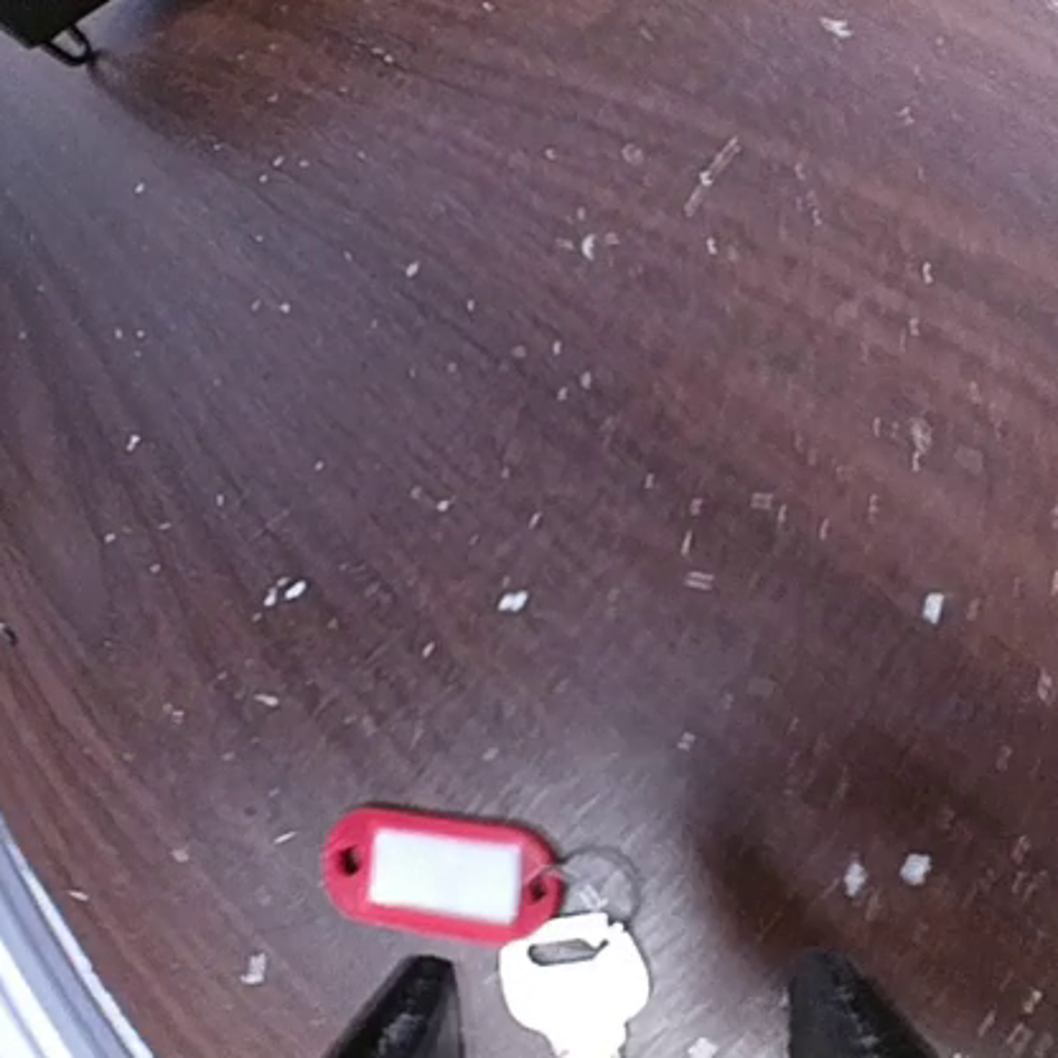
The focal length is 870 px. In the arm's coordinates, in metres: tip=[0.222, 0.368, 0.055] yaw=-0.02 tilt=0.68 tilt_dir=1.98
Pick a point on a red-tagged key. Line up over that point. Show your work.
Red-tagged key: pixel (415, 871)
Going straight down, the gripper lands at: (711, 912)
Offset right in the image ≈ -0.055 m
Offset up in the image ≈ 0.005 m
Image right, in the arm's axes = (cos(yaw), sin(yaw)) = (cos(-0.02), sin(-0.02)) = (1.000, -0.020)
Image up, in the arm's axes = (-sin(yaw), cos(yaw)) = (0.020, 1.000)
Move = offset right × image right + offset up × image up = -0.055 × (1.000, -0.020) + 0.005 × (0.020, 1.000) = (-0.055, 0.006) m
Target = tip + move = (0.222, 0.368) + (-0.055, 0.006) = (0.167, 0.374) m
Length of the move = √((-0.055)² + 0.006²) = 0.055 m
Already lined up (within 0.02 m)? 0.055 ≥ 0.02, so no
